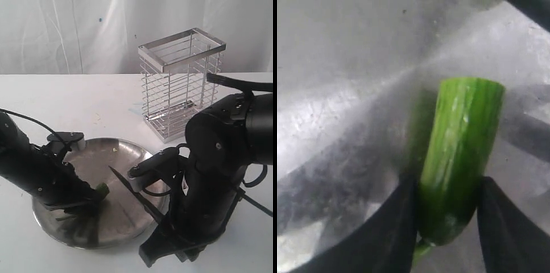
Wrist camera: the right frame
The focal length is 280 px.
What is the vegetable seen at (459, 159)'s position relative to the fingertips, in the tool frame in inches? right by 0.2, up by 1.0, back by 0.5
